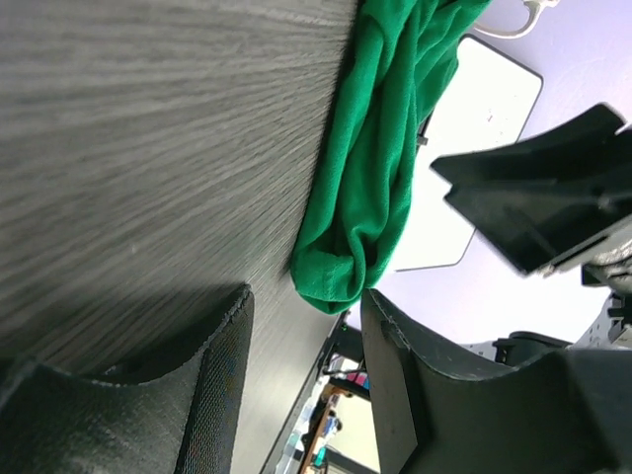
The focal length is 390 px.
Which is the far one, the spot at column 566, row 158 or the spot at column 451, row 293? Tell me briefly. Looks like the spot at column 451, row 293.
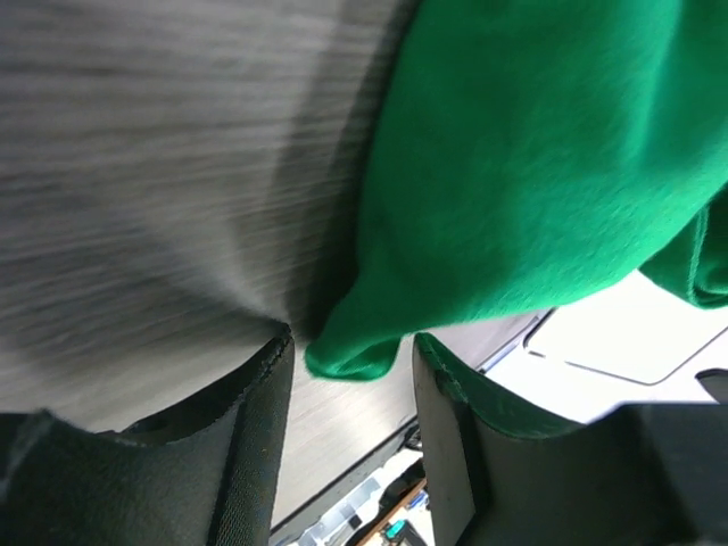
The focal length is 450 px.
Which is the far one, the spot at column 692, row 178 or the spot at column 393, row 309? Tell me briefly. Looks like the spot at column 393, row 309.
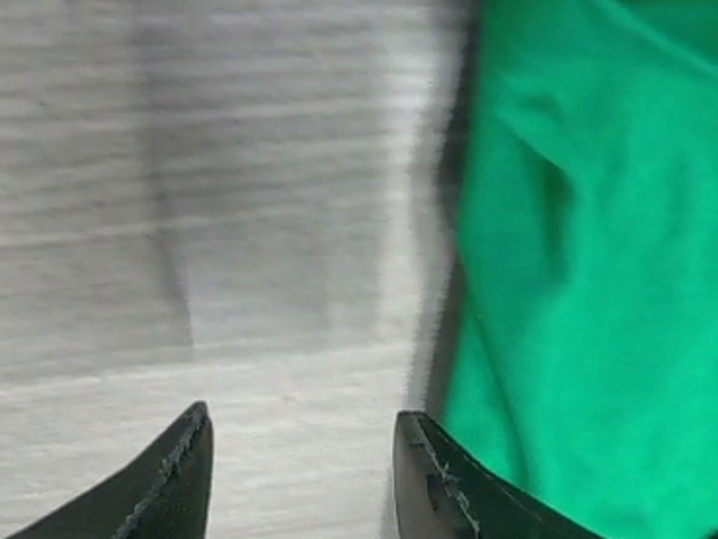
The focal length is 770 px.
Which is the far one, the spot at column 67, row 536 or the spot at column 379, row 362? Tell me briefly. Looks like the spot at column 379, row 362.
